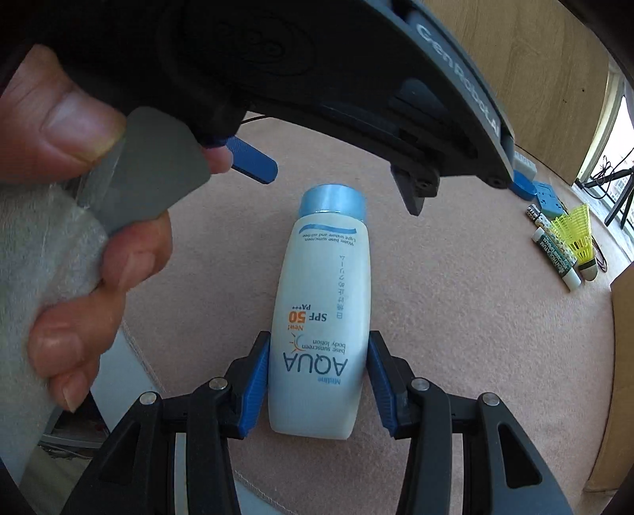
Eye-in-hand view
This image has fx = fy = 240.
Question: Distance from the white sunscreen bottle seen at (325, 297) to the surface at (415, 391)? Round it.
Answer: 2 inches.

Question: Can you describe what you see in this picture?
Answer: A white bottle with a blue cap lies on a pinkish-beige surface between two black gripper jaws with blue pads, with a hand at the left and some small items in the background.

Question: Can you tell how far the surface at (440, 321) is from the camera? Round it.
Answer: 5 inches.

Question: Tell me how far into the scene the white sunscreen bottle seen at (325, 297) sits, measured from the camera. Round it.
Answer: 4 inches.

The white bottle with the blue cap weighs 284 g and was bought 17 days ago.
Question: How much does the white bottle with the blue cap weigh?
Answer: The white bottle with the blue cap weighs 284 g.

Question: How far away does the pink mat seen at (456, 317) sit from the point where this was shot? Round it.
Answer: 5 inches.

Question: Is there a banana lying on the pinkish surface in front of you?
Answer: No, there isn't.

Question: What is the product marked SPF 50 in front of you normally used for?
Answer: Protecting skin from the sun.

